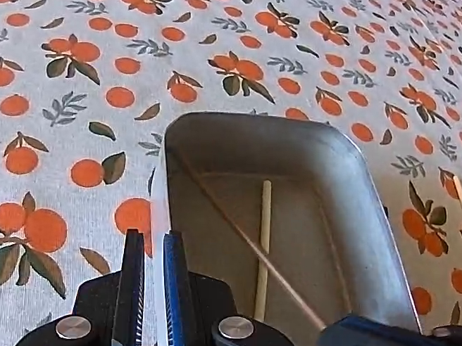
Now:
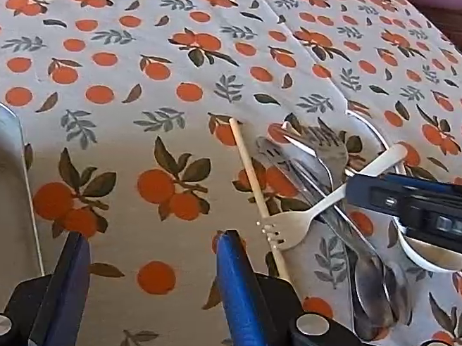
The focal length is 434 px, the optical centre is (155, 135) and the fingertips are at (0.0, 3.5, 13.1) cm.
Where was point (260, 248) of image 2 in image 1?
out of view
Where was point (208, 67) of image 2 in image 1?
[432, 125]
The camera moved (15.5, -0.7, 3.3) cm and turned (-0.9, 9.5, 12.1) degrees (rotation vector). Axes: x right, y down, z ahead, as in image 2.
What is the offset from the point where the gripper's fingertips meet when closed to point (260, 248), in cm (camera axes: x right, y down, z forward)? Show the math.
Match in image 1: out of view, so can't triangulate
Depth by eye ≈ 25.3 cm
Right of the camera ≈ 6.4 cm
Down from the camera ≈ 6.9 cm
Offset = (right, down, depth) − fingertips = (6.4, 6.9, 25.3) − (0.0, 3.5, 13.1) = (6.4, 3.4, 12.2) cm
If I closed now, would that point be between the fingertips? no
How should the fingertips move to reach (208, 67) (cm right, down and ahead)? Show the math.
Match in image 1: (432, 125)
Lens distortion: too large to triangulate
Depth by eye ≈ 37.1 cm
Right of the camera ≈ 4.7 cm
Down from the camera ≈ -6.0 cm
Offset = (right, down, depth) − fingertips = (4.7, -6.0, 37.1) − (0.0, 3.5, 13.1) = (4.7, -9.5, 24.0) cm
If I closed now, would that point be between the fingertips? no
